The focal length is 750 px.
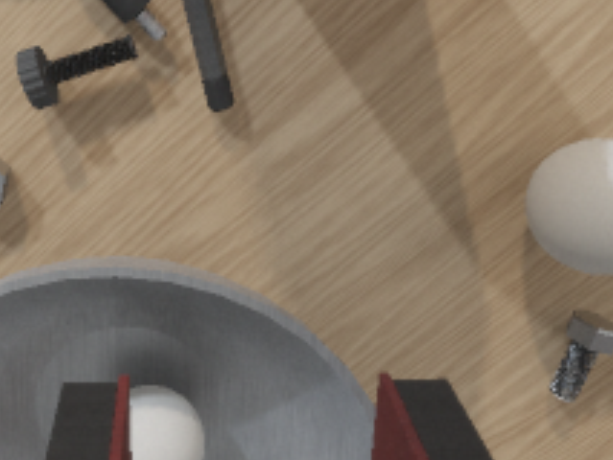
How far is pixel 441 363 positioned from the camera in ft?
0.977

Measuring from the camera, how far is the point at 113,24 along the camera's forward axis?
226mm

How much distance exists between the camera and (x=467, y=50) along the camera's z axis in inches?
9.82

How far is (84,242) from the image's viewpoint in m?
0.255

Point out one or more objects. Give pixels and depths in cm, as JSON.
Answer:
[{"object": "bolt", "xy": [53, 70], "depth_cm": 21.7}, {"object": "bulb", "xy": [162, 444], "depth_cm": 24.8}, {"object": "ball", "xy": [602, 205], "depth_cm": 23.5}]
